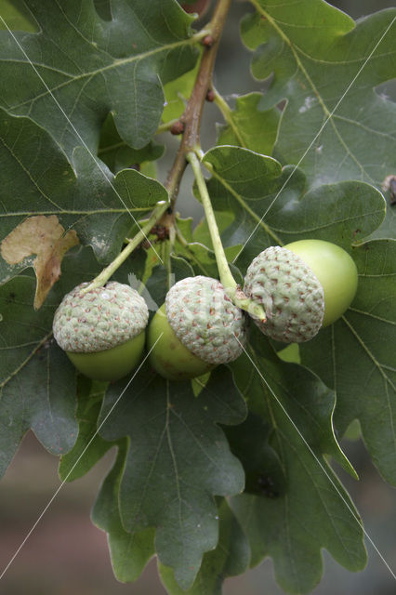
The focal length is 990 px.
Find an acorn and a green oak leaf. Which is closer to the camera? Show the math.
Acorn: at (301, 287), depth ≈ 21.1 cm
Green oak leaf: at (304, 472), depth ≈ 25.4 cm
Depths: 21.1 < 25.4
Closer: acorn
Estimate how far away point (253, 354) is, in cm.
24.6
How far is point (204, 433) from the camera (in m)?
0.243
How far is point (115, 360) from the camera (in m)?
0.218
